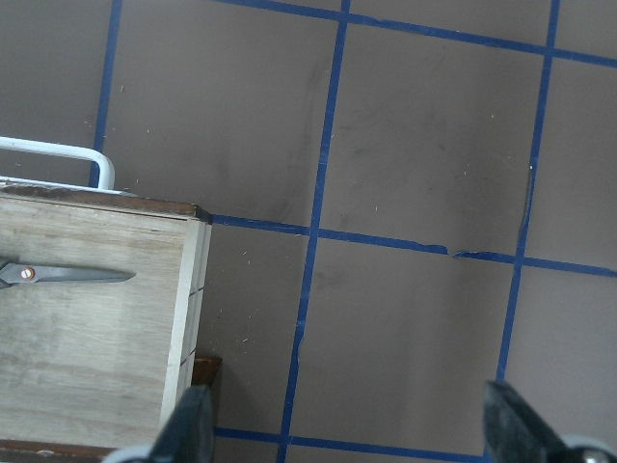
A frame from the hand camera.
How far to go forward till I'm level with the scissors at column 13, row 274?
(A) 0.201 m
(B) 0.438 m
A
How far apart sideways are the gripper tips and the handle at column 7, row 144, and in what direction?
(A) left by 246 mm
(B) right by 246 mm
A
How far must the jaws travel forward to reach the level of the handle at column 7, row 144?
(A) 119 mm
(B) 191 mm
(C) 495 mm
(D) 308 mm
B
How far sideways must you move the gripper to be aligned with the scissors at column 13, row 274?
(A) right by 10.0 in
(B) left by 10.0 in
B
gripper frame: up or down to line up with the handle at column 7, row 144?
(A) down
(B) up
B
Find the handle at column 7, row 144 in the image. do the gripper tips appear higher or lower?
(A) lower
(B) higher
A
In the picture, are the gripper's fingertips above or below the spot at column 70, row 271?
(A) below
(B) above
A
